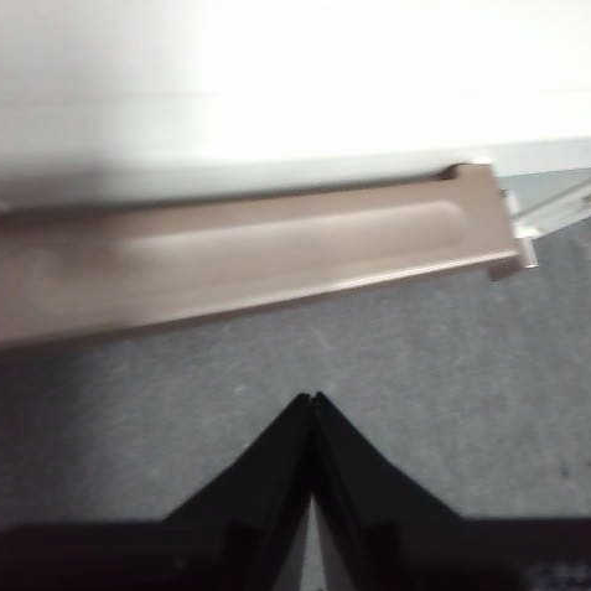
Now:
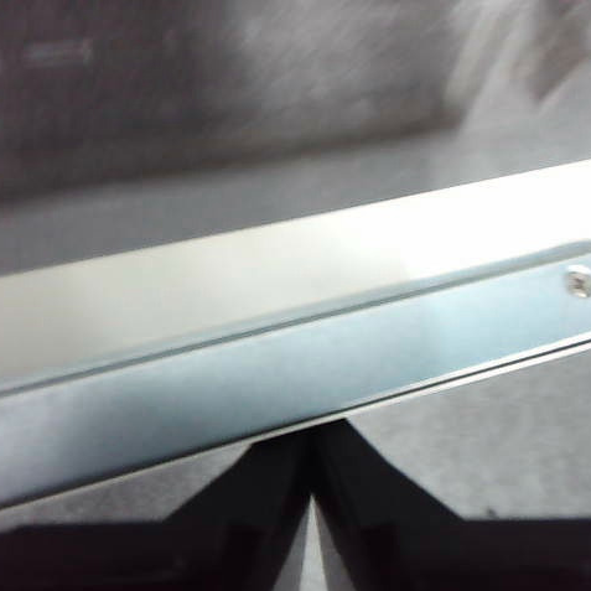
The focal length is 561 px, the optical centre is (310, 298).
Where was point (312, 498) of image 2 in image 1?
on the gripper
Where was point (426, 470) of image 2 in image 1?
out of view
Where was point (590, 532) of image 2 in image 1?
on the gripper
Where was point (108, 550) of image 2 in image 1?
on the gripper
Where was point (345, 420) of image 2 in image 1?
on the gripper
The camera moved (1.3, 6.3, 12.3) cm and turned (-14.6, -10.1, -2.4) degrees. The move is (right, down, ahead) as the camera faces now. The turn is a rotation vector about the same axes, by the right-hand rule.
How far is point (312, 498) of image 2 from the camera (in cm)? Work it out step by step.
Match in image 1: it moves with the camera, so can't triangulate
Depth by eye: about 12.0 cm
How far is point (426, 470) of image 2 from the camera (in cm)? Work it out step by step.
Match in image 1: out of view, so can't triangulate
Depth by eye: about 19.9 cm
